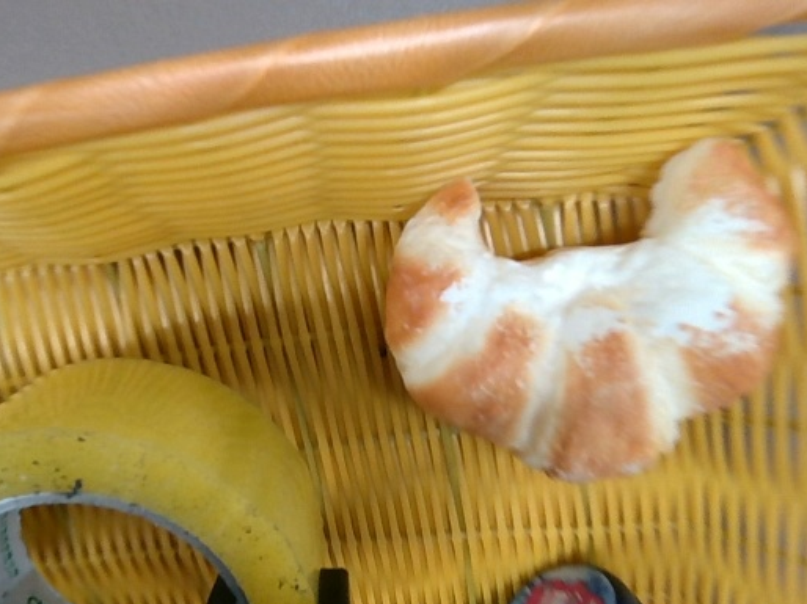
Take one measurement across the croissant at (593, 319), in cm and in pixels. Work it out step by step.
Physical size: about 9.4 cm
Endpoints: (391, 354), (787, 286)
Size in the image = sqrt((787 - 391)^2 + (354 - 286)^2) = 402 px
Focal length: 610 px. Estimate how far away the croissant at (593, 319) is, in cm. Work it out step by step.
Depth = focal length * physical size / size in the image = 610 * 9.4 / 402 = 14.3 cm
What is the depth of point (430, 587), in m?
0.221
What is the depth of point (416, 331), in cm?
15.5
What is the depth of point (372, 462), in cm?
20.5
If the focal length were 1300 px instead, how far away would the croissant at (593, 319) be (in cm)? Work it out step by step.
Depth = focal length * physical size / size in the image = 1300 * 9.4 / 402 = 30.4 cm
